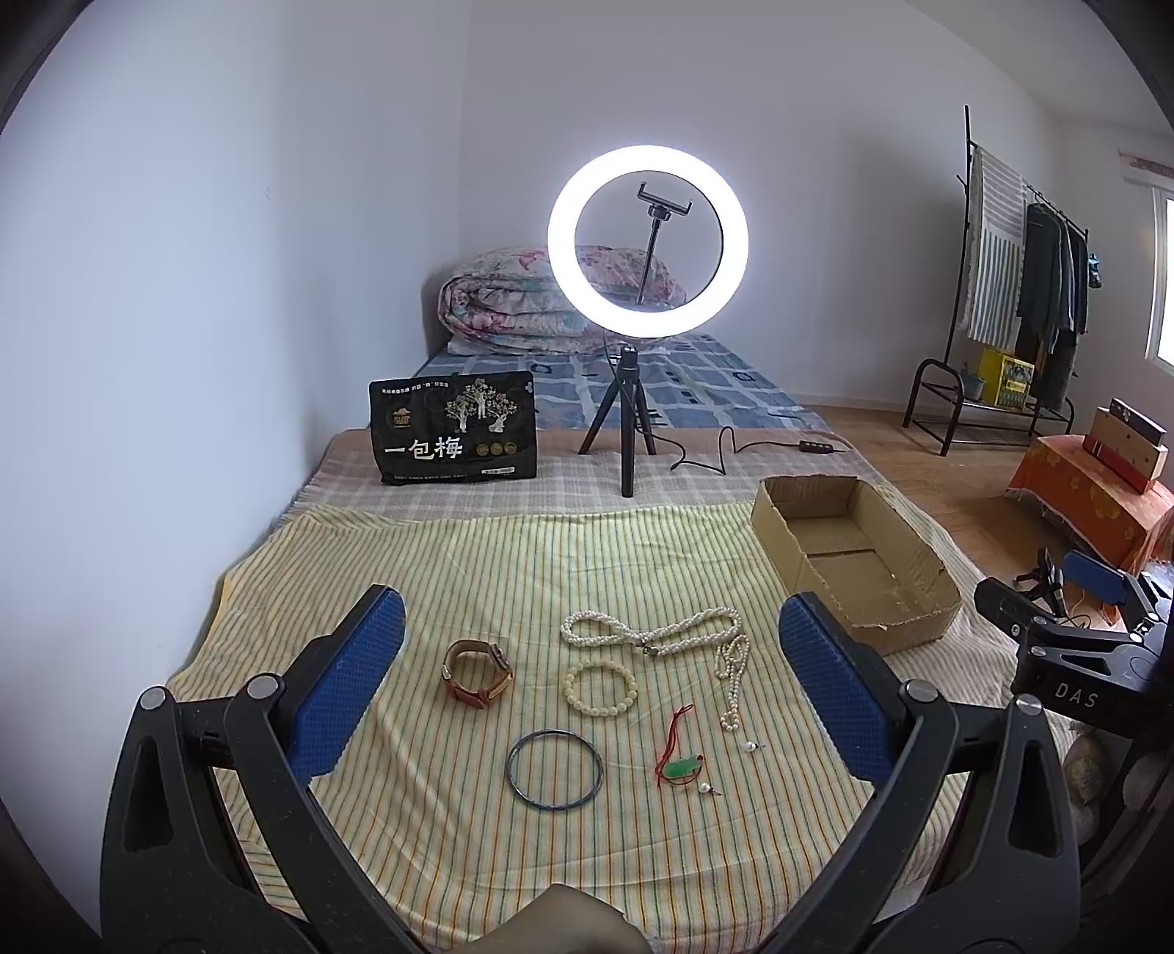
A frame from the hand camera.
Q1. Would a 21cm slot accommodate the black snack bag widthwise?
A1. yes

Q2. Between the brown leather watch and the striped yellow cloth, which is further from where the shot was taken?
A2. That would be the striped yellow cloth.

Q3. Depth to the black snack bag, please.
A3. Around 60.3cm.

